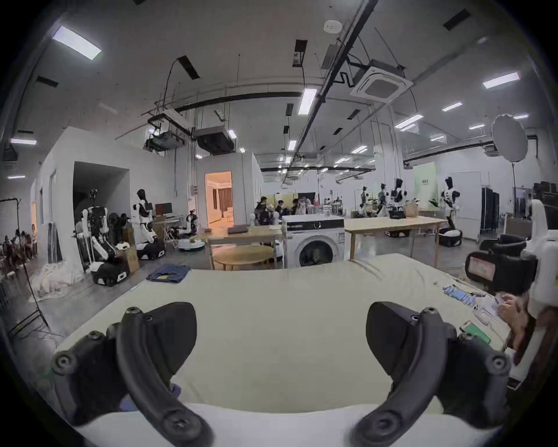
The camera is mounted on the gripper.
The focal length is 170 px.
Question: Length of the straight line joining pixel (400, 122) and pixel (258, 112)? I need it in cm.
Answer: Straight line: 577.7 centimetres.

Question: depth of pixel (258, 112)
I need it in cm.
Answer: Close to 633.9 centimetres.

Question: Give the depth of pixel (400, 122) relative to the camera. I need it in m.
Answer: Roughly 3.603 metres from the viewpoint.

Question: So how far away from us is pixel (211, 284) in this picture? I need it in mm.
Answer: The camera is 892 millimetres from pixel (211, 284).

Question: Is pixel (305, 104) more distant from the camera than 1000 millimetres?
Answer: yes

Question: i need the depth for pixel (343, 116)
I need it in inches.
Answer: Estimated at 258.3 inches.

